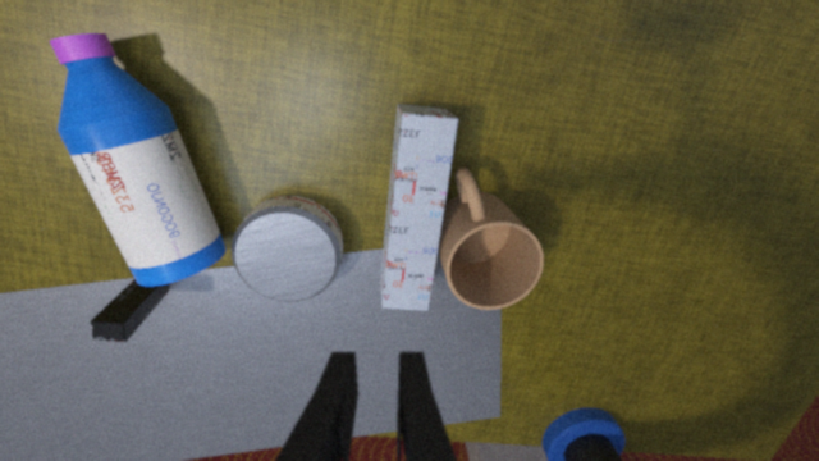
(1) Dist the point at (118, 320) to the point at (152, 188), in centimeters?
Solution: 10.3 cm
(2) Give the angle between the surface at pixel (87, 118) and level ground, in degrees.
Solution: 30 deg
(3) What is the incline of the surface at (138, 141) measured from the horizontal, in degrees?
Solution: 42 deg
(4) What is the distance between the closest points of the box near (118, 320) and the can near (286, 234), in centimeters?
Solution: 7.0 cm
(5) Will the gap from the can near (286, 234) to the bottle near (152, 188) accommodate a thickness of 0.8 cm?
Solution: no
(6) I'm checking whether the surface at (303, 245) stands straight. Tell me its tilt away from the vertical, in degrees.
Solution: 90 deg
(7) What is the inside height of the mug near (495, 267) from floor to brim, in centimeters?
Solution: 7.0 cm
